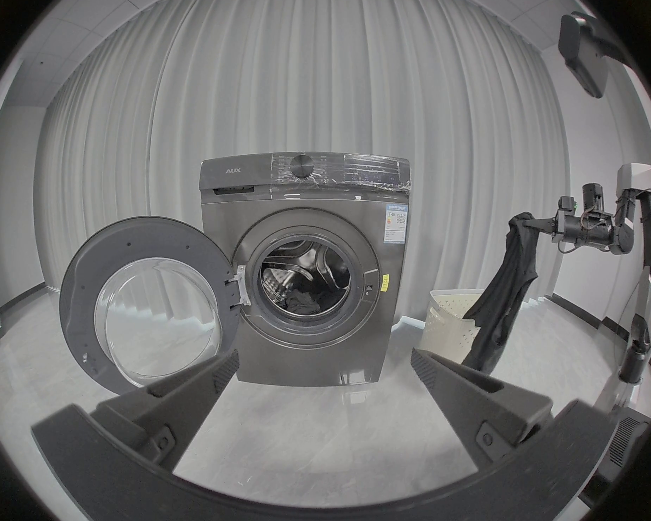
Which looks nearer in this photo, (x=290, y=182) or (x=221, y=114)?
(x=290, y=182)

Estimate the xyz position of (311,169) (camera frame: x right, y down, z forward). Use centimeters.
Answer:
(-3.5, -23.0, 43.4)

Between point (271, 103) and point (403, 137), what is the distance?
731mm

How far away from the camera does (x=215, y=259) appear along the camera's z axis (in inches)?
16.79

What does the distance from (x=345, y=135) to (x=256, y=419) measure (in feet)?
4.338

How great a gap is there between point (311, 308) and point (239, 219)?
1.364 feet

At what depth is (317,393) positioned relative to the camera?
655 millimetres

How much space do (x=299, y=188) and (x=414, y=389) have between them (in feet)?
2.942

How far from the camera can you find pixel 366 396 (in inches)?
25.13

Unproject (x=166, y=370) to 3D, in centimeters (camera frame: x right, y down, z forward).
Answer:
(-40.5, 28.4, 32.8)

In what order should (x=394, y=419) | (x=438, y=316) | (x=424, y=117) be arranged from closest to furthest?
(x=394, y=419) < (x=438, y=316) < (x=424, y=117)

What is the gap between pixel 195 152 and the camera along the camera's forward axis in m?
0.740

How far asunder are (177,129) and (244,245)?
907mm

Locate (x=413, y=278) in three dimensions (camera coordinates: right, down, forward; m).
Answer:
(0.552, 0.111, 1.076)

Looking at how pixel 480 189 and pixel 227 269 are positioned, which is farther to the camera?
pixel 480 189

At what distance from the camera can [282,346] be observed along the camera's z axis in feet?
1.967

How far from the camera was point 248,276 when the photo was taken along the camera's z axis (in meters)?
0.531

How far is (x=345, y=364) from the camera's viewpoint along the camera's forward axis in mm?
639

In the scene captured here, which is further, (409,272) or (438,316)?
(409,272)

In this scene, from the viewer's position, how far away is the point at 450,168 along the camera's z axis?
825 millimetres

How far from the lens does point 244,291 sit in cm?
54.1

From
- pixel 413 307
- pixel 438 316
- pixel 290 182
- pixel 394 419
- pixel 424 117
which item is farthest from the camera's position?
pixel 413 307

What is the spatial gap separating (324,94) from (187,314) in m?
1.135
